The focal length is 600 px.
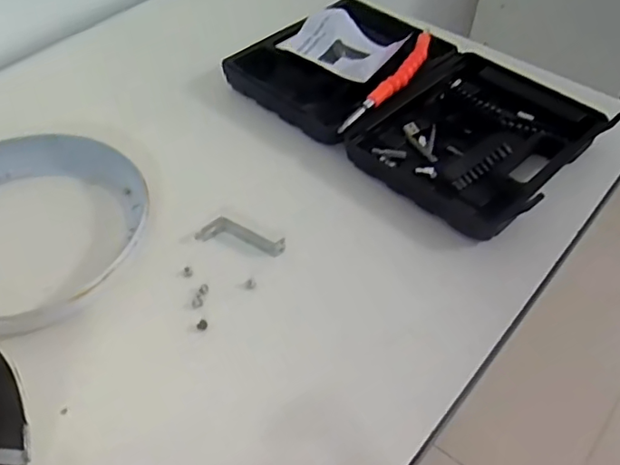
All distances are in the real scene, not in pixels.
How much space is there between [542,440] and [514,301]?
753 millimetres

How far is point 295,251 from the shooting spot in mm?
500

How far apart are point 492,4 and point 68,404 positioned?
1.182 m

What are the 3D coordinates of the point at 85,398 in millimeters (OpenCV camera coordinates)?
(-155, 115, 405)

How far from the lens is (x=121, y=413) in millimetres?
402

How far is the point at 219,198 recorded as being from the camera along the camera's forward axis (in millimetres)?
541

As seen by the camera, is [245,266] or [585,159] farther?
[585,159]

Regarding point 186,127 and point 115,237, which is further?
point 186,127

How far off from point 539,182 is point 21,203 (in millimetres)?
449

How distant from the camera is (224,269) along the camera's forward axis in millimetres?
483

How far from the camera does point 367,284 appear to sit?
491mm

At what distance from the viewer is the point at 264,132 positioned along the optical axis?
1.927 feet

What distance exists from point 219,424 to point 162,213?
20.0 cm

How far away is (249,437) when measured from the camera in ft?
1.294

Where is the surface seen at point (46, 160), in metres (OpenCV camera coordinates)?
(-0.244, -0.067, 0.547)

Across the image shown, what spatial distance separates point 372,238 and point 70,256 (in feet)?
0.829

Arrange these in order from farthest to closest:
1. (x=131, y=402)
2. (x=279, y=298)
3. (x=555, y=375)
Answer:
(x=555, y=375), (x=279, y=298), (x=131, y=402)

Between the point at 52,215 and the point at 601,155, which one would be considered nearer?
the point at 52,215

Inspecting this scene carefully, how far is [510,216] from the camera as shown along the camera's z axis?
499mm

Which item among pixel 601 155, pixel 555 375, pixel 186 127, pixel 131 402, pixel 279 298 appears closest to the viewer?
pixel 131 402

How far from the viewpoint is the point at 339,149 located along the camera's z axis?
56.1cm

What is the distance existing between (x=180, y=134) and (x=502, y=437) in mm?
889

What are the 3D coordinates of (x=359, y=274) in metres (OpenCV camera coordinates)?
(0.040, 0.034, 0.495)
